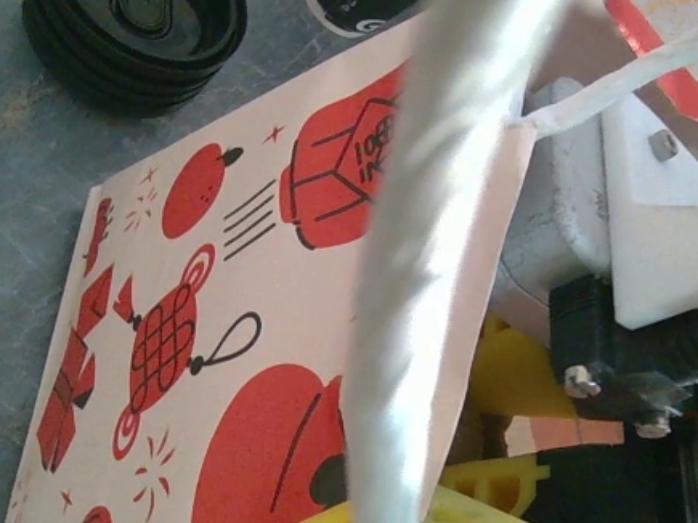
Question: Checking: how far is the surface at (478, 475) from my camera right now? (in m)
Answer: approx. 0.151 metres

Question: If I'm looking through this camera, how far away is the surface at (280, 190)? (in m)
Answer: approx. 0.162 metres

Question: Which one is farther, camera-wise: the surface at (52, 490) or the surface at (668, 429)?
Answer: the surface at (52, 490)

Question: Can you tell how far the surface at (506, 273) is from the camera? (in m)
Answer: approx. 0.100 metres

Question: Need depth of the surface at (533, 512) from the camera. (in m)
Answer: approx. 0.136 metres

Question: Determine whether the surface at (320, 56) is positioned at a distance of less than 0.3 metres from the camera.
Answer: no

